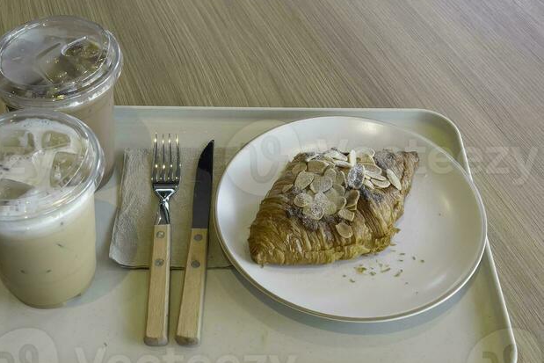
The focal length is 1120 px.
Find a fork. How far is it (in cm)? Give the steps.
Location: (161, 238)
Endpoints: (155, 345), (168, 134)
Size in pixels = sqrt((168 - 155)^2 + (345 - 134)^2) = 211 px
Physical size ≈ 15.2 cm
Distance = focal length * physical size / size in pixels = 1120 * 15.2 / 211 = 80.7 cm
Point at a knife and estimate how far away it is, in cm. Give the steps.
Location: (197, 253)
Endpoints: (188, 344), (211, 141)
Size in pixels = sqrt((211 - 188)^2 + (344 - 141)^2) = 204 px
Physical size ≈ 14.7 cm
Distance = focal length * physical size / size in pixels = 1120 * 14.7 / 204 = 80.7 cm
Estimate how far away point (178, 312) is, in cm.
78.1
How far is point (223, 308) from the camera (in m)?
0.791
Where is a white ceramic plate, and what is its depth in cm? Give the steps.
Location: (417, 241)
Endpoints: (217, 193), (481, 254)
Size in pixels = sqrt((481 - 217)^2 + (254 - 193)^2) = 271 px
Physical size ≈ 19.8 cm
Distance = focal length * physical size / size in pixels = 1120 * 19.8 / 271 = 81.8 cm
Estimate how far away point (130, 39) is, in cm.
102.0
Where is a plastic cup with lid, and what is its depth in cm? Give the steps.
Location: (30, 200)
Endpoints: (3, 114), (61, 302)
Size in pixels = sqrt((61 - 3)^2 + (302 - 114)^2) = 197 px
Physical size ≈ 12.9 cm
Distance = focal length * physical size / size in pixels = 1120 * 12.9 / 197 = 73.3 cm
